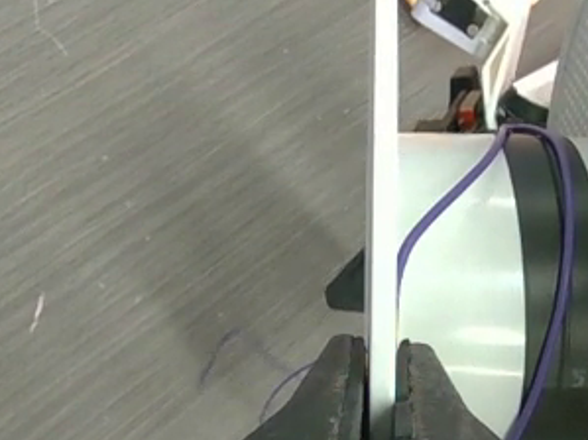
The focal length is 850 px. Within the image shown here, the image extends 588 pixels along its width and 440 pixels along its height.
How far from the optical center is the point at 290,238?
1.963 ft

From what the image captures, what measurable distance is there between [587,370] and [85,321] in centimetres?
43.9

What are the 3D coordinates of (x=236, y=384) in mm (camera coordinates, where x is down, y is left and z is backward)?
(108, 36, -561)

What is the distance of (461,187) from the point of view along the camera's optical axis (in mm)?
172

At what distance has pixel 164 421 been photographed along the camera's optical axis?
54.6 cm

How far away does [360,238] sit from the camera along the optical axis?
60.6cm

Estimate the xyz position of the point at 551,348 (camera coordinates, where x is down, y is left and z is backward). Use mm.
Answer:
(25, -51, -162)

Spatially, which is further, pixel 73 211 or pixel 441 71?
pixel 441 71

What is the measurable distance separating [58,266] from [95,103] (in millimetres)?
118

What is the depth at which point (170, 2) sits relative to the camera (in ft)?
2.103

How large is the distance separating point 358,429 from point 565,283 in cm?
7.9

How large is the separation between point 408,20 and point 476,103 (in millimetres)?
300

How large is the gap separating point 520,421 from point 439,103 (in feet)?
1.663

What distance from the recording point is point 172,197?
0.594 metres

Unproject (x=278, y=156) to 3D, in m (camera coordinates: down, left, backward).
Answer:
(-0.045, 0.009, -0.616)

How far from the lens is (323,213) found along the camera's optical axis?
23.94 inches

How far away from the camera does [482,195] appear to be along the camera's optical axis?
17.2 cm

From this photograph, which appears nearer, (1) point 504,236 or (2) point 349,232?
(1) point 504,236

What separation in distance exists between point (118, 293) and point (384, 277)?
0.471 metres

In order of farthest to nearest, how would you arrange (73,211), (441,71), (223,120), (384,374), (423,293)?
(441,71) > (223,120) > (73,211) > (423,293) > (384,374)

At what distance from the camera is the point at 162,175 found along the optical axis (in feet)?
1.962

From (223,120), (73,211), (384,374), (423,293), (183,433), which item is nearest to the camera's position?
(384,374)

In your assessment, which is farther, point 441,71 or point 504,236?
point 441,71
